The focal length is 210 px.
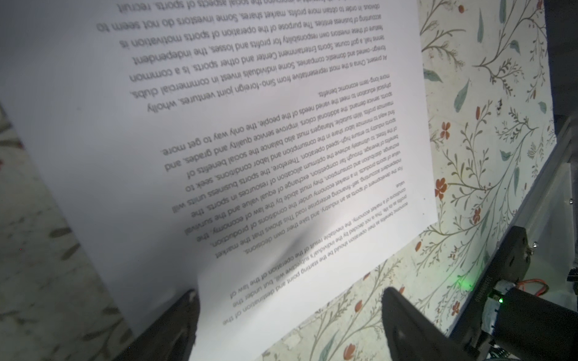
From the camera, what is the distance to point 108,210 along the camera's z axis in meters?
0.08

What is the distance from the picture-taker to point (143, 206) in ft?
0.28

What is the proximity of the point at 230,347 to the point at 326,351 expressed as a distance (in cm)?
6.9

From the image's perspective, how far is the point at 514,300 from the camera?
21.2cm

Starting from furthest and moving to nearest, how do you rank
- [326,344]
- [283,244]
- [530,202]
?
[530,202] → [326,344] → [283,244]

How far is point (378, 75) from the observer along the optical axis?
0.13 meters

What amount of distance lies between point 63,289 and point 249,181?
79 mm

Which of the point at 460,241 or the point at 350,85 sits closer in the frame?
the point at 350,85

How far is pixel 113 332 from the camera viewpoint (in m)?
0.08

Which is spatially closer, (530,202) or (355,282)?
(355,282)

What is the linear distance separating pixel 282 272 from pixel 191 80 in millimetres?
100

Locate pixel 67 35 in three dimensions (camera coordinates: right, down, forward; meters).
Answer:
(-0.075, -0.046, 0.071)

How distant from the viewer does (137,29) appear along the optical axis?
7.9 centimetres

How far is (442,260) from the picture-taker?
0.19m

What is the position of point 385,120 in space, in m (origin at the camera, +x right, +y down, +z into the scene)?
(0.066, -0.038, 0.141)

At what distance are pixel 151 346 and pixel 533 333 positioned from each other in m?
0.32

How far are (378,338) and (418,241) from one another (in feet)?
0.26

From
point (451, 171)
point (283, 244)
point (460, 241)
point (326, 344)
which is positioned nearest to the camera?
point (283, 244)

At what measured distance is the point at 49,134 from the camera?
7.1 centimetres

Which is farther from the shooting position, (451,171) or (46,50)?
(451,171)

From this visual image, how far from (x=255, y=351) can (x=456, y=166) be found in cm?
21.1

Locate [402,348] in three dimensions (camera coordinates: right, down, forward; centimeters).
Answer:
(4.5, 6.2, 8.0)

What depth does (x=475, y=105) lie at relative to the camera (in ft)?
0.63
